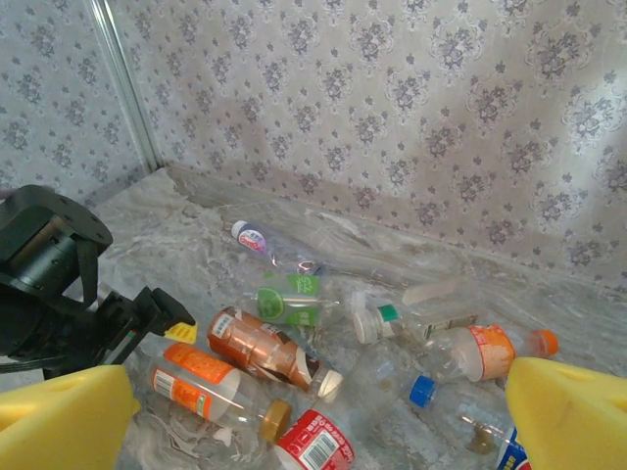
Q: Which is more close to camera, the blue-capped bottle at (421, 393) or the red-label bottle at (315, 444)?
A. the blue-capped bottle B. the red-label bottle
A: B.
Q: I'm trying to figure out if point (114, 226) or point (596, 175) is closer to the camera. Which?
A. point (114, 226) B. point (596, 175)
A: B.
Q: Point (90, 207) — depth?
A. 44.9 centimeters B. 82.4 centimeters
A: B.
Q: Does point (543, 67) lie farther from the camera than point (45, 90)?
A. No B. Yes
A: A.
